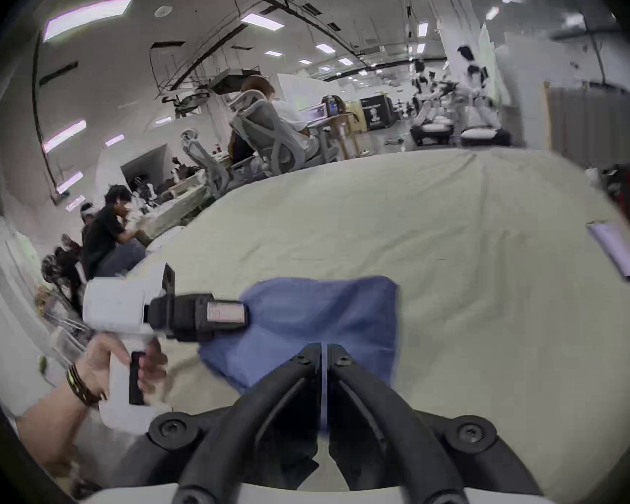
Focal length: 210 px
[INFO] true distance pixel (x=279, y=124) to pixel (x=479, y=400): 1432 mm.
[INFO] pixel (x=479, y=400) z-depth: 111 mm.
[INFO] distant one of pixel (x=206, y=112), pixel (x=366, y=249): Pixel (x=206, y=112).
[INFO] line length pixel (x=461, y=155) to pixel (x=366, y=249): 684 mm.
